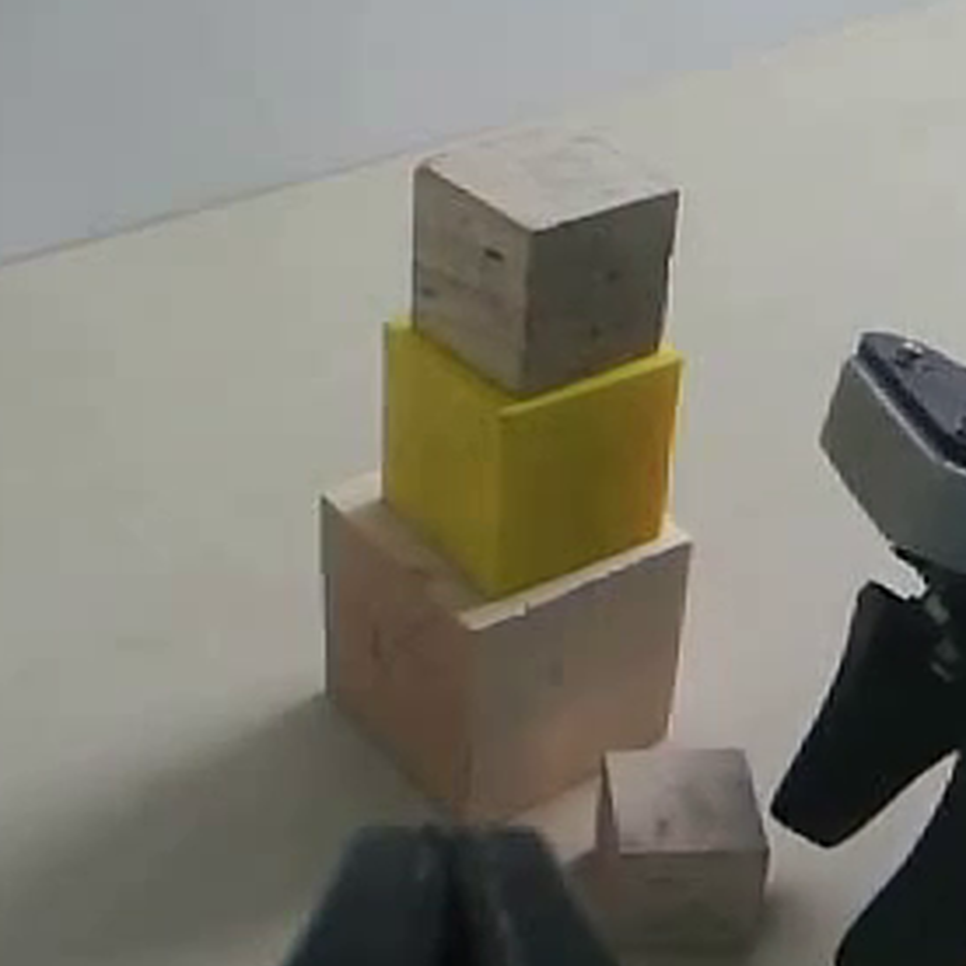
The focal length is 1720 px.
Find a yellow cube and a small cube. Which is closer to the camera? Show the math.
Yellow cube: pixel (547, 484), depth ≈ 46.3 cm
Small cube: pixel (540, 225), depth ≈ 42.0 cm
Comparison: 42.0 < 46.3
Closer: small cube
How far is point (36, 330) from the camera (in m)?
0.748
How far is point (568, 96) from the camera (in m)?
0.955
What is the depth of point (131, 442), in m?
0.678
